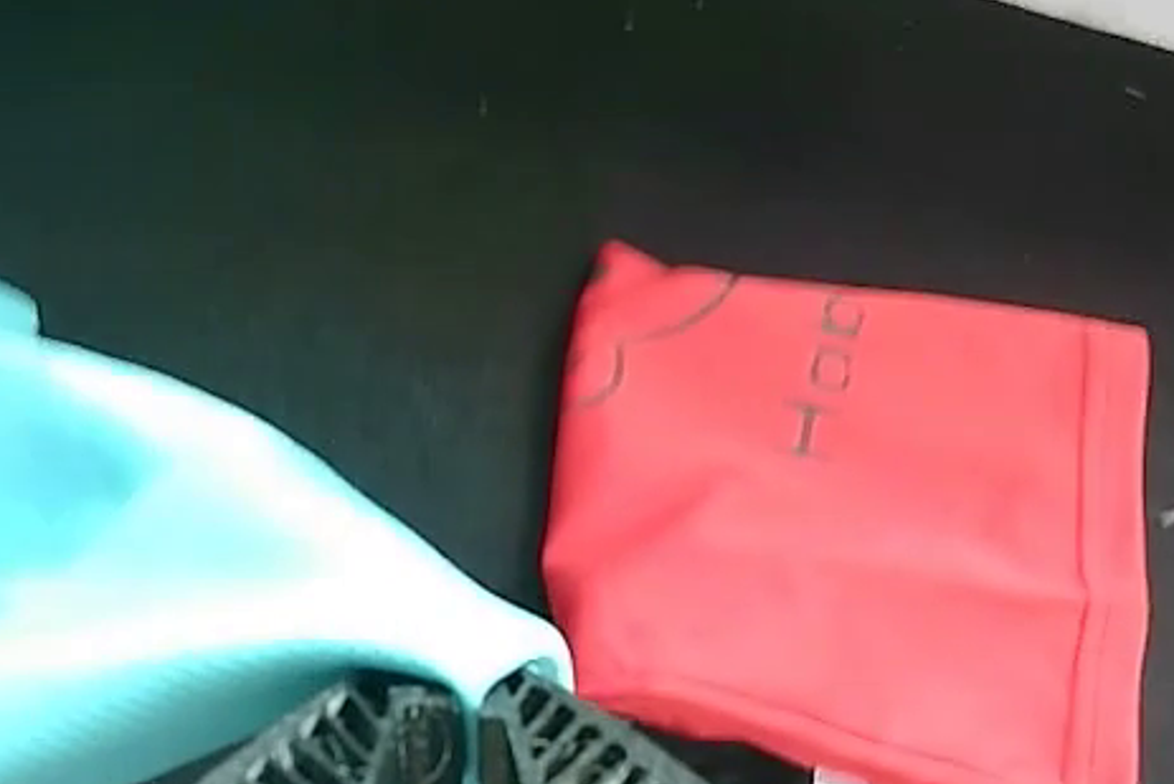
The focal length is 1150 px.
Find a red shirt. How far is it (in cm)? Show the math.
Position in the image: (863, 549)
Edge pixels: (549, 521), (1146, 592)
Span in pixels = √((1146 − 549)² + (592 − 521)²) = 601 px
Real span ≈ 15.5 cm
Depth = focal length × real span / span in pixels = 1150 × 15.5 / 601 = 29.7 cm
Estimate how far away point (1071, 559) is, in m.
0.299
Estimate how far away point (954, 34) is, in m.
0.408
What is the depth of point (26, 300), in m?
0.297
